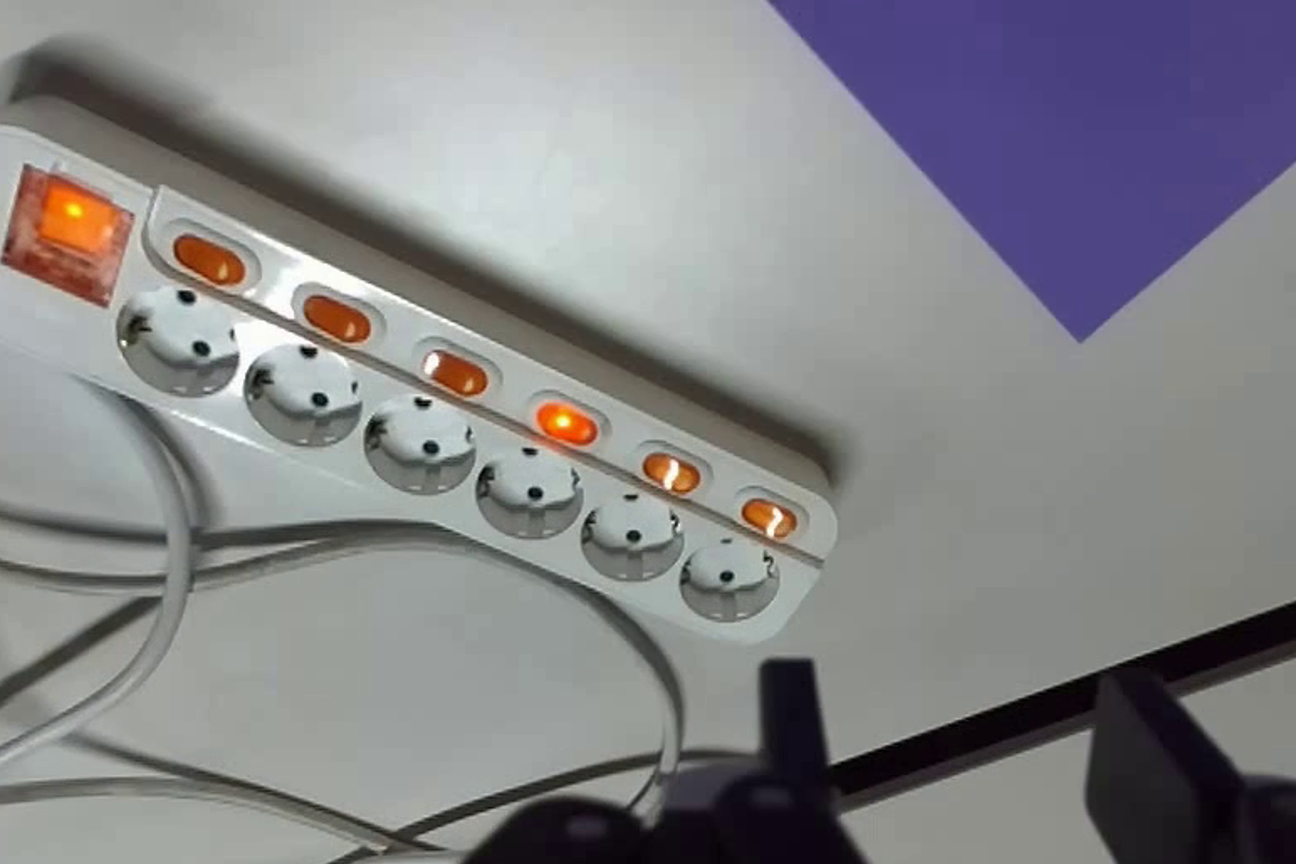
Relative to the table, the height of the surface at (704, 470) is 35 mm.
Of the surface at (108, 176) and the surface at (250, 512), the surface at (108, 176) is higher.
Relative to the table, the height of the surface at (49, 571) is 16 mm.
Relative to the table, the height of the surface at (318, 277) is 31 mm.
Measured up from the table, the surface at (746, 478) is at 35 mm.
